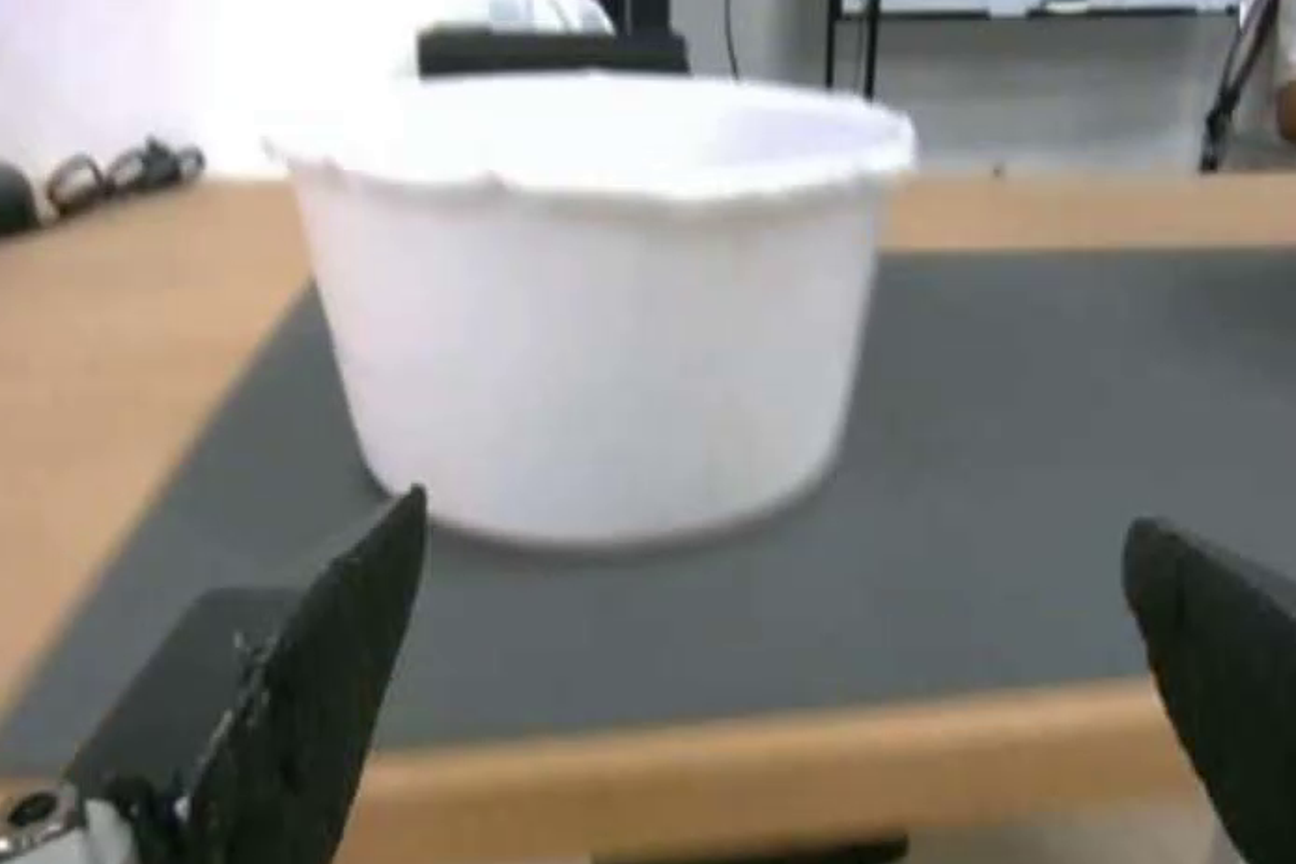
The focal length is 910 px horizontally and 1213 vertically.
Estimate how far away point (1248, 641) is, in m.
0.103
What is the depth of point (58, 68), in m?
0.742
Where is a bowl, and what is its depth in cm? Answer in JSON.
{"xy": [592, 301], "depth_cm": 27.1}
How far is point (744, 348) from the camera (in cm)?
29.7
